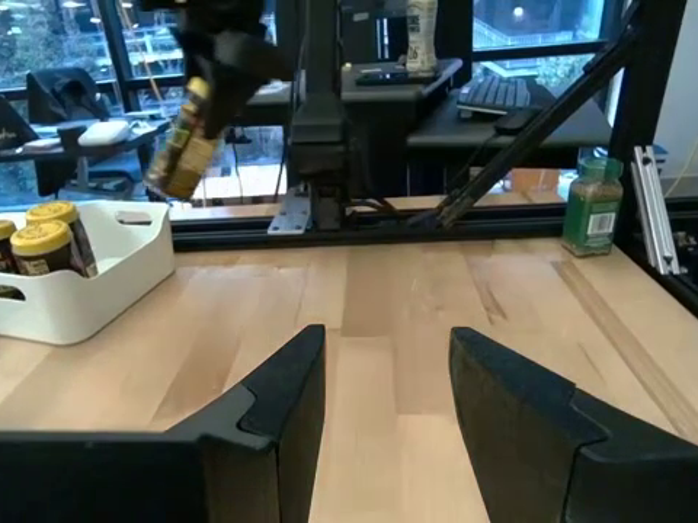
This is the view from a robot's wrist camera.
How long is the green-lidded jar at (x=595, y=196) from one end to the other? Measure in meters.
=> 0.108 m.
